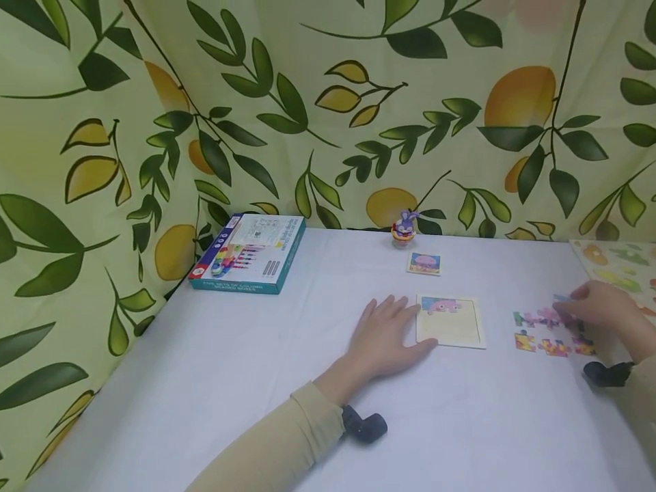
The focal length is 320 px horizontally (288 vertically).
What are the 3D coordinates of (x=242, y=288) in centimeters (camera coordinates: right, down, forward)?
(-15.6, 8.8, 61.0)

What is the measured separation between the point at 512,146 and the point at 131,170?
575mm

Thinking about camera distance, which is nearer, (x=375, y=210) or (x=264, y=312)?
(x=264, y=312)

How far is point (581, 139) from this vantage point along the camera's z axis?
1.587 feet

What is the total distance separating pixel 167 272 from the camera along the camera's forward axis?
600 mm

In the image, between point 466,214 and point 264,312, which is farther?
point 466,214

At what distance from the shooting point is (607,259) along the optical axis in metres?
0.57

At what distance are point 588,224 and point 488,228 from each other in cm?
19.8

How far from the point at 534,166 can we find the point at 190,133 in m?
0.64

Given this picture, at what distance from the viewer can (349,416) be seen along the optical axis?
1.275 ft

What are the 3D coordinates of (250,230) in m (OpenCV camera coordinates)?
(-0.165, -0.038, 0.711)

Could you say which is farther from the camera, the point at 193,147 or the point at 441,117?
the point at 193,147

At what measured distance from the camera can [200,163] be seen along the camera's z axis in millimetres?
687

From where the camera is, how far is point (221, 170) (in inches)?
27.50

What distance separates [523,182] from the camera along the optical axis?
0.56 metres

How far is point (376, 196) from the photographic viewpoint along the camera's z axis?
2.151 feet

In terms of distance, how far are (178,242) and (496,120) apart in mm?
599

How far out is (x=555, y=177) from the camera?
540mm

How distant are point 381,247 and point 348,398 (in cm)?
35.4

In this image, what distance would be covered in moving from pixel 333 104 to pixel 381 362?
0.46m

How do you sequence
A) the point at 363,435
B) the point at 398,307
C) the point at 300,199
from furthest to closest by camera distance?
the point at 300,199 > the point at 398,307 > the point at 363,435

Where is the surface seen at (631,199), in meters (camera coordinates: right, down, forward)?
(0.579, -0.098, 0.542)

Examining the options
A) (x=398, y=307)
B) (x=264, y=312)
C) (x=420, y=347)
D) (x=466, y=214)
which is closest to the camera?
(x=420, y=347)
